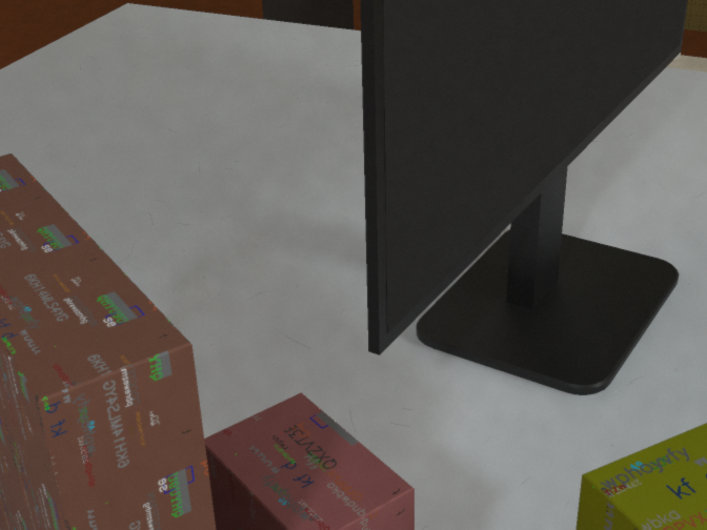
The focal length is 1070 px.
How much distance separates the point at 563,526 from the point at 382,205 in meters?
0.27

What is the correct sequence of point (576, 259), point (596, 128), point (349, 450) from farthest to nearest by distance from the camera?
point (576, 259) → point (596, 128) → point (349, 450)

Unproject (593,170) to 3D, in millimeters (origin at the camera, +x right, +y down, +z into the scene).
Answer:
(262, -102, 1168)

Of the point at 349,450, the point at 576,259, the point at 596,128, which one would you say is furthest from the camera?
the point at 576,259

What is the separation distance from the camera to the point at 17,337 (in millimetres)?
373

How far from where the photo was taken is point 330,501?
51.8cm

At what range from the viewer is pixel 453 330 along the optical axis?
35.39 inches

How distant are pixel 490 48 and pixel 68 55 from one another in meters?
0.99

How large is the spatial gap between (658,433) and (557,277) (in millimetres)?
203

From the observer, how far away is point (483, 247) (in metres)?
0.76

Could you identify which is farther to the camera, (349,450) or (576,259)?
(576,259)

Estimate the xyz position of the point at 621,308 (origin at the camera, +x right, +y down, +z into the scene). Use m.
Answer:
(0.230, 0.037, 0.921)

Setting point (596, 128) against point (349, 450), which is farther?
point (596, 128)

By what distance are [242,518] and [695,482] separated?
0.22m

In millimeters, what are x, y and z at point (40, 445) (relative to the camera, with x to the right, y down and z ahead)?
(-107, 62, 364)

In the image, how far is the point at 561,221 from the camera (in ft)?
3.04

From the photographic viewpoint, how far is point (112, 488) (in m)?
0.38

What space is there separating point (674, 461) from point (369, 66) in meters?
0.25

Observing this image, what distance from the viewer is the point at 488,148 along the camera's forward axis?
720mm

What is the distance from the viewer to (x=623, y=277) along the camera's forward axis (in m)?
0.96

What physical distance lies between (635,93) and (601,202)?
0.498 ft

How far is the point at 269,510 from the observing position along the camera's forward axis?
51.3 cm
